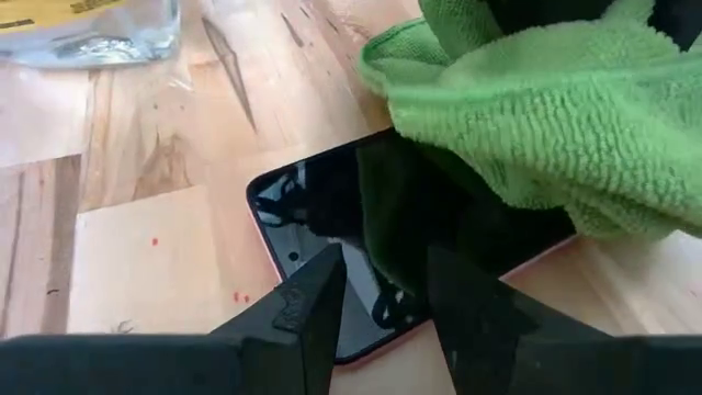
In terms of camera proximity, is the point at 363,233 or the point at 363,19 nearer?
the point at 363,233

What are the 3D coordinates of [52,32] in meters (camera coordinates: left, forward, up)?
(0.125, 0.146, 0.070)

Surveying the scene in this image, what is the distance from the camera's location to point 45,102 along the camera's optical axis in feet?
0.497

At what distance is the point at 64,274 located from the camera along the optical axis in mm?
112

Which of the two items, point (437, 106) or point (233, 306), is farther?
point (233, 306)

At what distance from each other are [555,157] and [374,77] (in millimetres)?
73

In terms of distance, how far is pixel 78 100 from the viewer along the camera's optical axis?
0.504 ft

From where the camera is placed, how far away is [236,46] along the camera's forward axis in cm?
18.1

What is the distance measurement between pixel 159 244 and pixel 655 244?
17.9cm

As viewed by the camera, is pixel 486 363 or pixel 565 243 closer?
pixel 486 363

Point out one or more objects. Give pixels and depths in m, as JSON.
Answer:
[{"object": "black phone", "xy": [373, 237], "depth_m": 0.118}, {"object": "green fabric", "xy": [548, 121], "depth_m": 0.082}]

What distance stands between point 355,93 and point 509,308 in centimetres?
12.5

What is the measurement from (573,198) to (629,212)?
13 millimetres

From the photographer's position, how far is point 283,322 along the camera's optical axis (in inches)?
2.41

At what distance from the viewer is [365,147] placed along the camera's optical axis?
0.138 meters

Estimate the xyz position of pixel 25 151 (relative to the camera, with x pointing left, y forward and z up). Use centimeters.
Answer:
(12.8, 13.7, 1.9)

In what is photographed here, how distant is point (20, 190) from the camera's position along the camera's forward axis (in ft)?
0.419

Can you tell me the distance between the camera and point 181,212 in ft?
0.416
